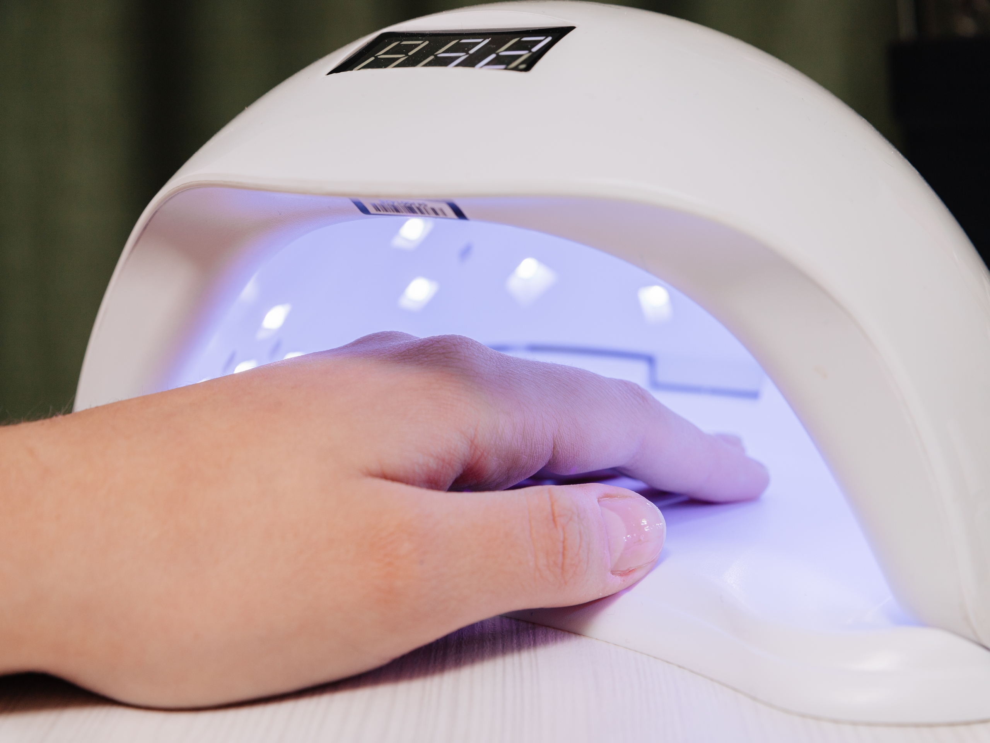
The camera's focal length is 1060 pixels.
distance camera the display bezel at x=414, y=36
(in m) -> 0.242 meters or so.
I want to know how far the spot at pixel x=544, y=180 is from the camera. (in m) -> That's 0.179 meters.
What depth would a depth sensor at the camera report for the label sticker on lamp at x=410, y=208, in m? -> About 0.199 meters from the camera.
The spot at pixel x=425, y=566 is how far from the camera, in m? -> Roughly 0.191 meters.
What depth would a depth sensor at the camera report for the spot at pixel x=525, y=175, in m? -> 0.181 meters, roughly.
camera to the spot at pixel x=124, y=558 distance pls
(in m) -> It's 0.191 meters away.
